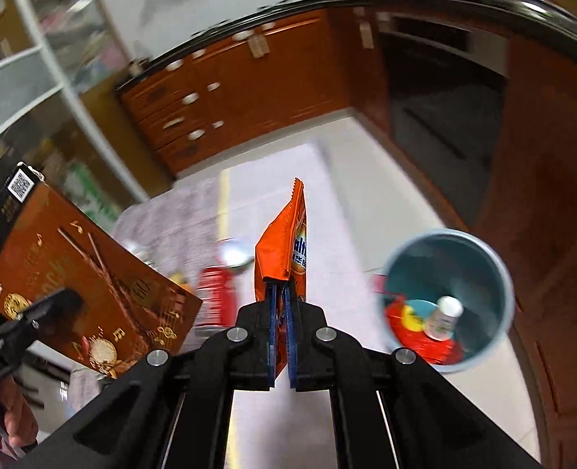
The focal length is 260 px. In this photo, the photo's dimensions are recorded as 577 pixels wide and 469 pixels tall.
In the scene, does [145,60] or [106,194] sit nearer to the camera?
[106,194]

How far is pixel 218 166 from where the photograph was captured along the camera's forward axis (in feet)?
5.020

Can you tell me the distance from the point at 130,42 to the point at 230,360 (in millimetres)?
2072

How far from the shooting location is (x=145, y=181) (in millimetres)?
1277

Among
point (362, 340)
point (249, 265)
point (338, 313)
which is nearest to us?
point (362, 340)

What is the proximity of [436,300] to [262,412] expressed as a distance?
17.78 inches

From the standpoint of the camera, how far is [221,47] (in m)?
1.021

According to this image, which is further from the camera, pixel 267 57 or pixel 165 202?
pixel 267 57

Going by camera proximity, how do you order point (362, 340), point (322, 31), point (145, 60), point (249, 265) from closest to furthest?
point (362, 340)
point (249, 265)
point (322, 31)
point (145, 60)

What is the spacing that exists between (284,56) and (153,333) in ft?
4.578

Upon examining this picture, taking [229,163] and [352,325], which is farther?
[229,163]

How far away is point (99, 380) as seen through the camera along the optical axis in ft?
0.971

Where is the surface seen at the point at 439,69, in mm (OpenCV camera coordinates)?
(417, -436, 494)

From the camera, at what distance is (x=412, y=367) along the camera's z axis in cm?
6.4

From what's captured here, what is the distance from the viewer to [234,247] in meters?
0.398

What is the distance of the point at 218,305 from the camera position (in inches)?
11.77

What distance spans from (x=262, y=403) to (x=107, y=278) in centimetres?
22.1

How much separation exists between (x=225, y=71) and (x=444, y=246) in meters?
1.303

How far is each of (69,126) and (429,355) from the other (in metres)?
1.539

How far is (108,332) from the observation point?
0.488 feet

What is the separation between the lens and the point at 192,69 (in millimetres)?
1073

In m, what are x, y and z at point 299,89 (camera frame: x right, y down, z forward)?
(0.069, -0.823, 1.288)

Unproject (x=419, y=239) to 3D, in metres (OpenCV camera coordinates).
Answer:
(0.217, 0.010, 0.385)
